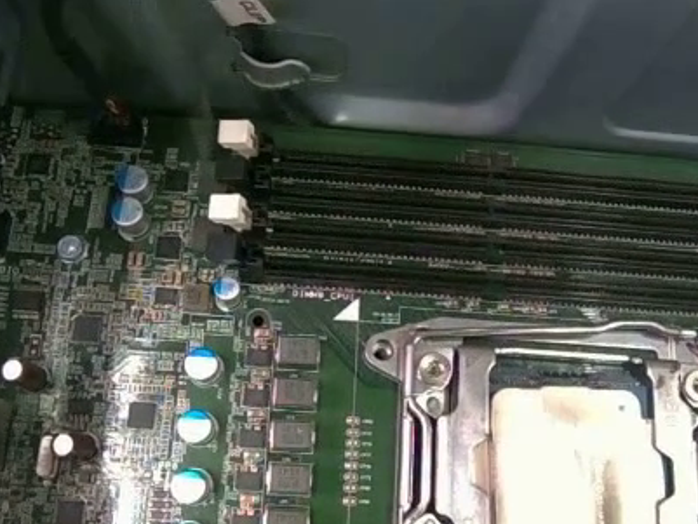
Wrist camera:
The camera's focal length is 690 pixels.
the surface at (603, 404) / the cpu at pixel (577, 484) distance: 21 mm
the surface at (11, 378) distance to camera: 159 mm
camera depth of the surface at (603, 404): 172 mm
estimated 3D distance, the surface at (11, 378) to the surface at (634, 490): 153 mm
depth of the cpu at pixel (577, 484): 164 mm
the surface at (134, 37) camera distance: 168 mm
